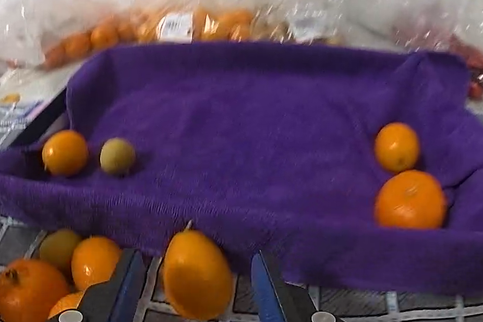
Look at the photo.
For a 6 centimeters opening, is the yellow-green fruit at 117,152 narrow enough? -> yes
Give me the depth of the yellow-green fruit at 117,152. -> 21.2 centimeters
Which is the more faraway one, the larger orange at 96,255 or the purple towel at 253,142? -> the purple towel
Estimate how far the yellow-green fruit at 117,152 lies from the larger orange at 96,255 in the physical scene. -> 8.3 centimeters
